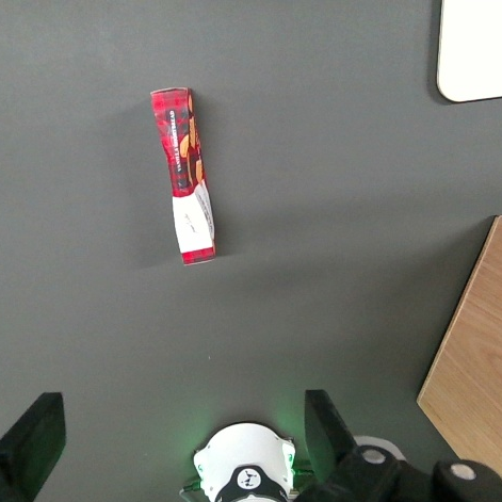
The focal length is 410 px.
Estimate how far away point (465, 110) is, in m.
0.565
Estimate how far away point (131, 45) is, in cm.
53.1
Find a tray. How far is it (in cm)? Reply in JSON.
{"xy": [491, 47], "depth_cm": 53.7}
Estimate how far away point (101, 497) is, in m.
0.782
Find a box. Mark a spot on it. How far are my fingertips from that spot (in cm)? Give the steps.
Where the fingertips would meet: pixel (181, 393), depth ~ 16.3 cm
Box: pixel (187, 176), depth ~ 49.1 cm
Ahead = object depth - fingertip depth = 49.1 - 16.3 = 32.8 cm
Right of the fingertips ~ -1.7 cm
Down from the fingertips ~ -15.3 cm
Distance = sqrt(ahead**2 + right**2 + down**2) = sqrt(32.8**2 + (-1.7)**2 + (-15.3)**2) = 36.2 cm
